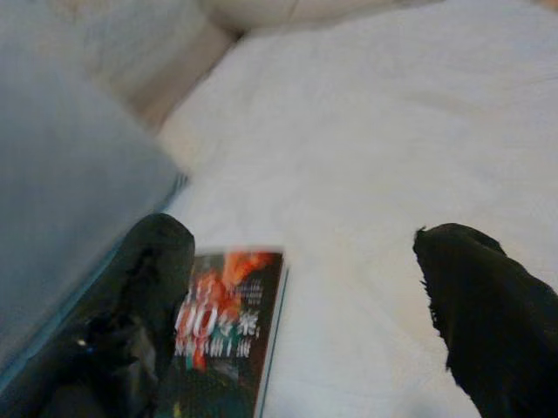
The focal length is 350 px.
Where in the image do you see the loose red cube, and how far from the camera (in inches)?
loose red cube not found
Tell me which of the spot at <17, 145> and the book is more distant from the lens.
the spot at <17, 145>
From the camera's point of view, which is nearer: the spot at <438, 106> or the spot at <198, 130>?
the spot at <438, 106>
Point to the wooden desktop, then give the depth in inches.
no wooden desktop in this image
